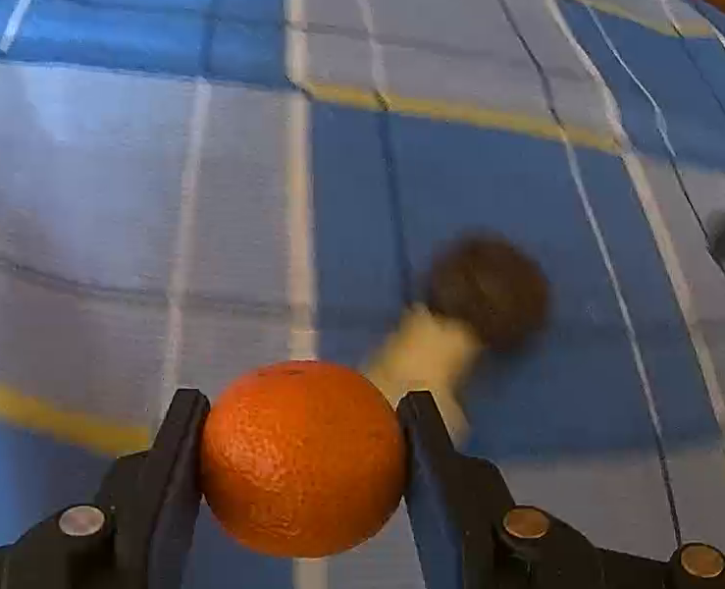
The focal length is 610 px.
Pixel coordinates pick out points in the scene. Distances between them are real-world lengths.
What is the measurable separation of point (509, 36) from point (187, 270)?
9.21 inches

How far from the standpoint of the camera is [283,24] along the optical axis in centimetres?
26.9

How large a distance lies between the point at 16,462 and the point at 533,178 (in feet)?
0.745

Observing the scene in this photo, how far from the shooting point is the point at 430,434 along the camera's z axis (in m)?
0.105

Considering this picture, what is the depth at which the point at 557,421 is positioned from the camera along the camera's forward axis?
19.6cm

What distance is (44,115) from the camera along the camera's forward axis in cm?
20.1

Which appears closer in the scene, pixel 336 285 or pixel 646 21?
pixel 336 285

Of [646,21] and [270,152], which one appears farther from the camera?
[646,21]

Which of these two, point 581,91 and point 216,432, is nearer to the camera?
point 216,432

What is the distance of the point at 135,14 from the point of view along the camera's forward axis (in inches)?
9.67

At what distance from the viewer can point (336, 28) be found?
0.911ft

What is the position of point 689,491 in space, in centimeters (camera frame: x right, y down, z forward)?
(12.3, 7.5, 19.3)

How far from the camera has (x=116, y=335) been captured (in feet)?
0.555

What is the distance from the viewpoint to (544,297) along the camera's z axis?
0.198 m

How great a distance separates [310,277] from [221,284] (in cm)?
3.0

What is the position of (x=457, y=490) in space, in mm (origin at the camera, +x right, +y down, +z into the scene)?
(15, 31, 90)

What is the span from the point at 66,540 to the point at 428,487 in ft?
0.181
